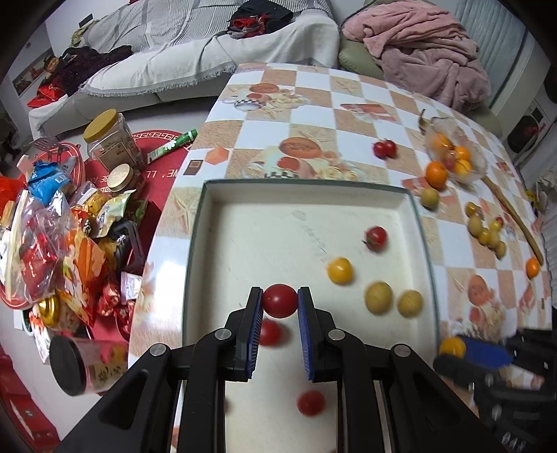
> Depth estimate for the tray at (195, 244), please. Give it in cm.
~16.4 cm
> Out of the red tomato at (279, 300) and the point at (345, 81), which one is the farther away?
The point at (345, 81)
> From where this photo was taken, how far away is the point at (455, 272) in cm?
~19.1 cm
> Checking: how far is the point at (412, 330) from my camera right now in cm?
~16.5 cm
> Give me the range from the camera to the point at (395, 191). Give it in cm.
~19.4 cm
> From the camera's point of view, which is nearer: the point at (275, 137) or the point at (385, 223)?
The point at (385, 223)
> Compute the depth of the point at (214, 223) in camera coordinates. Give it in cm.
~20.2 cm
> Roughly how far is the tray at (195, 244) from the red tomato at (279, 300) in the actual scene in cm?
~9.1 cm
